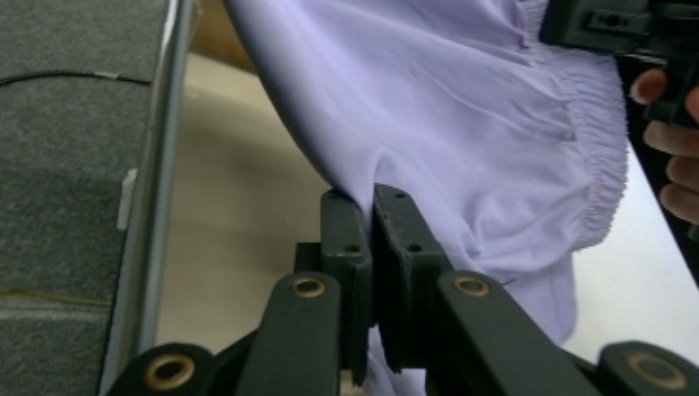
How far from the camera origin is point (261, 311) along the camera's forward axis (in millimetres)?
237

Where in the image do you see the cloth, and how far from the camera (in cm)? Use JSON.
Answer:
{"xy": [422, 103], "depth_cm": 20.0}

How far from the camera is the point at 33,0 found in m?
0.89

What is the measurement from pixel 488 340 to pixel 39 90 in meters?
1.04

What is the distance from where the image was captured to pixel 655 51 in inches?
8.19

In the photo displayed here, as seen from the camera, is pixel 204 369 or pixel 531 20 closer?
pixel 204 369

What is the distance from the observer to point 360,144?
0.12m

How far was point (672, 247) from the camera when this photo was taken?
695mm

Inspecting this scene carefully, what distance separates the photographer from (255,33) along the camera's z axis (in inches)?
4.86

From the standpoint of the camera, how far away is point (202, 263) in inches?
8.96

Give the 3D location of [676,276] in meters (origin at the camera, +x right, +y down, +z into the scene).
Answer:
(0.486, 0.117, 0.650)

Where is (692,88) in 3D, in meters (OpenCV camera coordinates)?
(0.170, -0.055, 0.215)

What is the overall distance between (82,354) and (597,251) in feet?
2.64

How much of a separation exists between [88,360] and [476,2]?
2.638 feet

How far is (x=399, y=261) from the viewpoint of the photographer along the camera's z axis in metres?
0.08

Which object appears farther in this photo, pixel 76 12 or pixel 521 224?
pixel 76 12

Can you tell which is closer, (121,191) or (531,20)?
(531,20)

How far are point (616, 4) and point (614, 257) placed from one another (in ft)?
1.46
